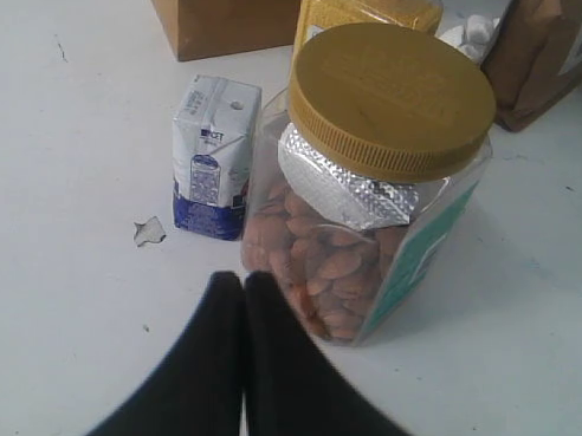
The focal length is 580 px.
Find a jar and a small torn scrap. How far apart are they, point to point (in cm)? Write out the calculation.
Jar: pixel (377, 173), depth ≈ 24.5 cm
Small torn scrap: pixel (147, 229), depth ≈ 38.5 cm
Gap in the image plane ≈ 12.5 cm
Depth gap = 38.5 - 24.5 = 14.0 cm
Total distance = √(gap in the image plane² + depth gap²) = √(12.5² + 14.0²) = 18.8 cm
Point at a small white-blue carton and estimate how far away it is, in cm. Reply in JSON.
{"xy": [214, 155], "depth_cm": 32.7}
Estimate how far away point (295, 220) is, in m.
0.299
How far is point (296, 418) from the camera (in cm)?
6.8
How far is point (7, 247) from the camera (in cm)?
36.7
